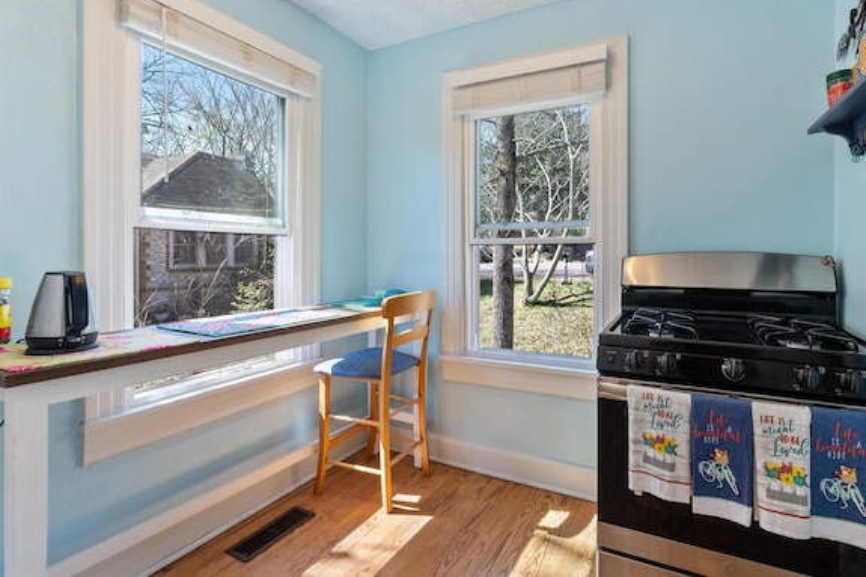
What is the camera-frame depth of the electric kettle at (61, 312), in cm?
122.3
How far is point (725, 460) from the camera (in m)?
1.194
